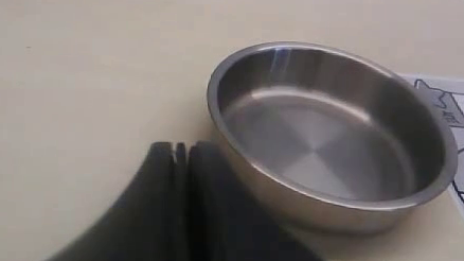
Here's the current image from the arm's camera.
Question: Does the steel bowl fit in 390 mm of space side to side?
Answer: yes

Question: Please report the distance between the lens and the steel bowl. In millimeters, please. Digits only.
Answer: 353

